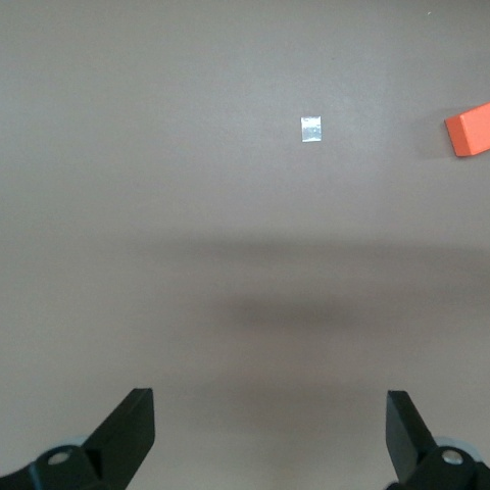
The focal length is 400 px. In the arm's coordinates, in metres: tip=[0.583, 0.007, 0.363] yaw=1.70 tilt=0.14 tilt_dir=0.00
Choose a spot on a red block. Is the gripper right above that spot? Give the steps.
Red block: pixel (478, 130)
Going straight down, the gripper lands at: (293, 234)
Gap right in the image ~ 0.217 m
Gap up in the image ~ 0.126 m
Image right, in the arm's axes = (cos(yaw), sin(yaw)) = (cos(1.70), sin(1.70)) = (-0.129, 0.992)
Image up, in the arm's axes = (-sin(yaw), cos(yaw)) = (-0.992, -0.129)
Move = gap right * image right + gap up * image up = 0.217 * (-0.129, 0.992) + 0.126 * (-0.992, -0.129) = (-0.153, 0.199) m
Target = tip + move = (0.583, 0.007) + (-0.153, 0.199) = (0.430, 0.206) m
Distance to move = sqrt((-0.153)**2 + 0.199**2) = 0.251 m
Lined up (within 0.02 m)? 0.251 >= 0.02, so no
